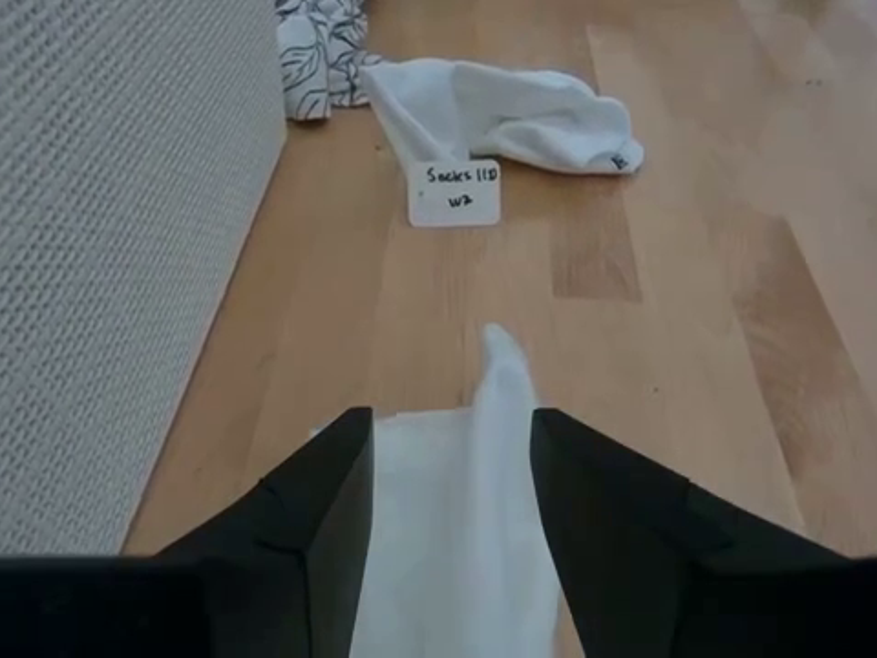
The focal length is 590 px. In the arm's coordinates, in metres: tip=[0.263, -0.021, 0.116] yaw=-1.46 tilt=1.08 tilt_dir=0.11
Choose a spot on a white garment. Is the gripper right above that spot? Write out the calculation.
White garment: at (459, 593)
Spot straight below the gripper: (435, 606)
Gap right in the picture ~ 0.008 m
Gap up in the picture ~ 0.004 m
Picture right, in the arm's axes = (cos(yaw), sin(yaw)) = (cos(-1.46), sin(-1.46)) = (0.111, -0.994)
Picture up, in the arm's axes = (-sin(yaw), cos(yaw)) = (0.994, 0.111)
Move = gap right * picture right + gap up * picture up = 0.008 * (0.111, -0.994) + 0.004 * (0.994, 0.111) = (0.005, -0.008) m
New position = tip + move = (0.263, -0.021) + (0.005, -0.008) = (0.268, -0.029) m
Distance to move = sqrt(0.005**2 + (-0.008)**2) = 0.009 m
Lined up (within 0.02 m)? 0.009 < 0.02, so yes
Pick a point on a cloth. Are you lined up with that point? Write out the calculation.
Cloth: at (459, 108)
Spot straight below the gripper: (435, 606)
Gap right in the picture ~ 0.019 m
Gap up in the picture ~ 0.247 m
Picture right, in the arm's axes = (cos(yaw), sin(yaw)) = (cos(-1.46), sin(-1.46)) = (0.111, -0.994)
Picture up, in the arm's axes = (-sin(yaw), cos(yaw)) = (0.994, 0.111)
Move = gap right * picture right + gap up * picture up = 0.019 * (0.111, -0.994) + 0.247 * (0.994, 0.111) = (0.248, 0.009) m
New position = tip + move = (0.263, -0.021) + (0.248, 0.009) = (0.511, -0.012) m
Distance to move = sqrt(0.248**2 + 0.009**2) = 0.248 m
Lined up (within 0.02 m)? 0.248 >= 0.02, so no
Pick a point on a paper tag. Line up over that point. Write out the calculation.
Paper tag: at (455, 189)
Spot straight below the gripper: (435, 606)
Gap right in the picture ~ 0.017 m
Gap up in the picture ~ 0.211 m
Picture right, in the arm's axes = (cos(yaw), sin(yaw)) = (cos(-1.46), sin(-1.46)) = (0.111, -0.994)
Picture up, in the arm's axes = (-sin(yaw), cos(yaw)) = (0.994, 0.111)
Move = gap right * picture right + gap up * picture up = 0.017 * (0.111, -0.994) + 0.211 * (0.994, 0.111) = (0.212, 0.007) m
New position = tip + move = (0.263, -0.021) + (0.212, 0.007) = (0.475, -0.014) m
Distance to move = sqrt(0.212**2 + 0.007**2) = 0.212 m
Lined up before moving (within 0.02 m)? 0.212 >= 0.02, so no
